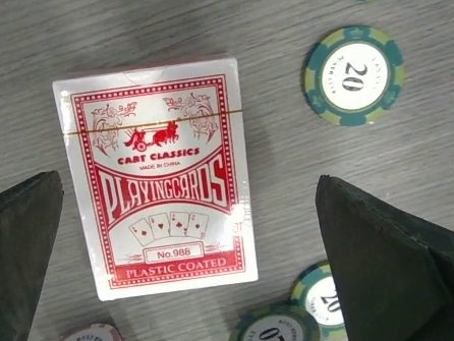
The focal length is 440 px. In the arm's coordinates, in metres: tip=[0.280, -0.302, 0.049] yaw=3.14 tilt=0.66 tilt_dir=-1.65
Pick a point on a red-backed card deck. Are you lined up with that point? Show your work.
Red-backed card deck: pixel (152, 119)
Spot straight below the gripper: (184, 174)
Error right in the image: about -0.012 m
Error up in the image: about 0.021 m
Image right, in the arm's axes = (cos(yaw), sin(yaw)) = (cos(3.14), sin(3.14)) = (-1.000, 0.002)
Image up, in the arm's axes = (-sin(yaw), cos(yaw)) = (-0.002, -1.000)
Move = error right * image right + error up * image up = -0.012 * (-1.000, 0.002) + 0.021 * (-0.002, -1.000) = (0.012, -0.021) m
New position = tip + move = (0.280, -0.302) + (0.012, -0.021) = (0.292, -0.323) m
Length of the move = sqrt(0.012^2 + (-0.021)^2) = 0.024 m
Lined up (within 0.02 m)? 0.024 >= 0.02, so no
